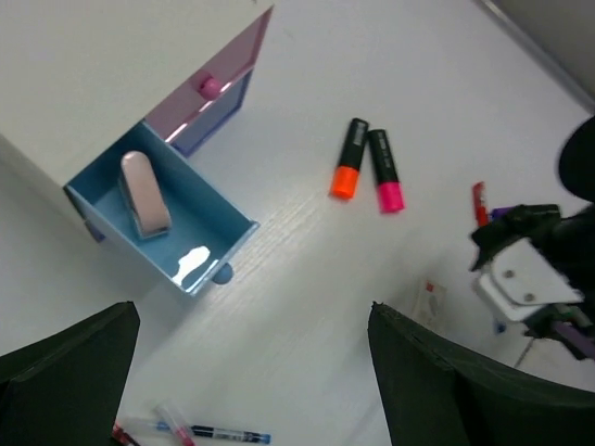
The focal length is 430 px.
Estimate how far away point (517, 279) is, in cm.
29.4
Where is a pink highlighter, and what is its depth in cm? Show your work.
Location: (390, 198)
Opposite edges: (376, 130), (393, 211)
Size in pixels = sqrt((393 - 376)^2 + (211 - 130)^2) = 83 px
Physical size: about 10.4 cm
Distance = focal length * physical size / size in pixels = 430 * 10.4 / 83 = 53.9 cm
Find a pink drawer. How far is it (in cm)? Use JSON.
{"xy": [233, 62], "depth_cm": 38.1}
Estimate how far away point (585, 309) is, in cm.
31.8
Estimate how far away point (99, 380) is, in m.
0.119
